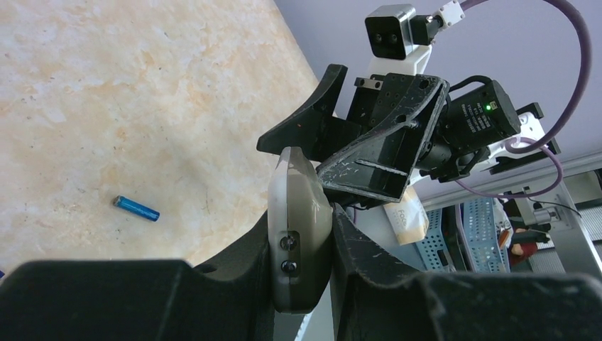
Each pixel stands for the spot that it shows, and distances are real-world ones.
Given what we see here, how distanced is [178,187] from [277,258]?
0.930ft

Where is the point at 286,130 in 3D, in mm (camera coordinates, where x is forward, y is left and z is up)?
(279, 18, 36)

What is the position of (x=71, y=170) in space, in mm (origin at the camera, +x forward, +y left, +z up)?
(266, 206, 0)

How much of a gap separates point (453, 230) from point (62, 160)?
88.5 cm

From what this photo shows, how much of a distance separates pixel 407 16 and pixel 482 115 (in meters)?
0.113

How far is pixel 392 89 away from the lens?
266 millimetres

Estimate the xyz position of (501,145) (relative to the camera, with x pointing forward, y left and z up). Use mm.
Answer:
(398, -256, 33)

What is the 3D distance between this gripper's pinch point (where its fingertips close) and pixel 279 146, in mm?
139

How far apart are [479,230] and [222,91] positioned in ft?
2.664

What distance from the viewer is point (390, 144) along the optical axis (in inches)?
9.48

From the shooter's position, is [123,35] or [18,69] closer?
[18,69]

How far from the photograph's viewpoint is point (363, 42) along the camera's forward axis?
2.347 feet

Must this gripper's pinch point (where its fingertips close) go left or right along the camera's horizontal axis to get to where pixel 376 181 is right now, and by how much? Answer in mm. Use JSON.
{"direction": "right", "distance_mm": 56}

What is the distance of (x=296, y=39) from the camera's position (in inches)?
29.98

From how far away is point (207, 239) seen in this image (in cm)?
35.6

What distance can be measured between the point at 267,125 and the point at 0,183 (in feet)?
1.149

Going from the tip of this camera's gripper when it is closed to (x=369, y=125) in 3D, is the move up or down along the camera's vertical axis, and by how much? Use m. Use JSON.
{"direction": "up", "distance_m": 0.061}

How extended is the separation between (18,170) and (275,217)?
0.257 metres

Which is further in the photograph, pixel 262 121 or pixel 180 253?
pixel 262 121

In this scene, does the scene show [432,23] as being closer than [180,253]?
Yes

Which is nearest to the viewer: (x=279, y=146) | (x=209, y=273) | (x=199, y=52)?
(x=209, y=273)

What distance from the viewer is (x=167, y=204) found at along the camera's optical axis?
1.079 ft

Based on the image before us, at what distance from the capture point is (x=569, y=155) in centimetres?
68.0

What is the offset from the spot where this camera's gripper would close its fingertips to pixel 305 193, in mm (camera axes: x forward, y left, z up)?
(-52, 0, 12)

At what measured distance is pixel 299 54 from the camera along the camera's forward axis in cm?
71.6

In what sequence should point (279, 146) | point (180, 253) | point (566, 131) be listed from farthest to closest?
point (566, 131) → point (180, 253) → point (279, 146)

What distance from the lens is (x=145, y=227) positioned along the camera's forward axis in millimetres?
302
